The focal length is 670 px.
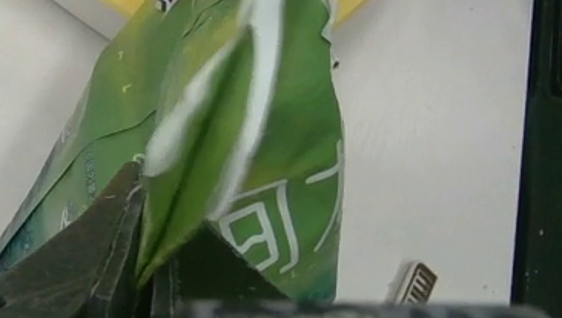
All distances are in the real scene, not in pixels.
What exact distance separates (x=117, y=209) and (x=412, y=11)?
17.89 inches

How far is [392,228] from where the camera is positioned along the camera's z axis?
1.430 feet

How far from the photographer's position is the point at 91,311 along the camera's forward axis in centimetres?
7.0

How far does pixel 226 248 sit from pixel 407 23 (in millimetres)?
452

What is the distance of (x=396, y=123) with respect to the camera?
0.47 m

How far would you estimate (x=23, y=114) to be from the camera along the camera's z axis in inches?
15.56

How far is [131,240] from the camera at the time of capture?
0.10 meters

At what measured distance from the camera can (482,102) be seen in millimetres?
505

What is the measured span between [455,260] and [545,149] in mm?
119

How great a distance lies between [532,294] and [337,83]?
0.18 m

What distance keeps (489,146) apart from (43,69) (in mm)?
308

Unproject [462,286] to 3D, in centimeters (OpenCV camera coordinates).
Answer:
(10.7, 7.6, 43.1)

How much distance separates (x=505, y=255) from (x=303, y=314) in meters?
0.44

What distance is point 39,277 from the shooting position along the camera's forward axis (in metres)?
0.08

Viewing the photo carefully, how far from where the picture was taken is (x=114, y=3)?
35.0 cm

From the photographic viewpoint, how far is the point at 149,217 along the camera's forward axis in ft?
0.35

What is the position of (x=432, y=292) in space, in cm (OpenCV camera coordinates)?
(8.7, 7.9, 42.3)

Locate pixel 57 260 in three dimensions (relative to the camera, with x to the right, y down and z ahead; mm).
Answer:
(-30, 14, 87)
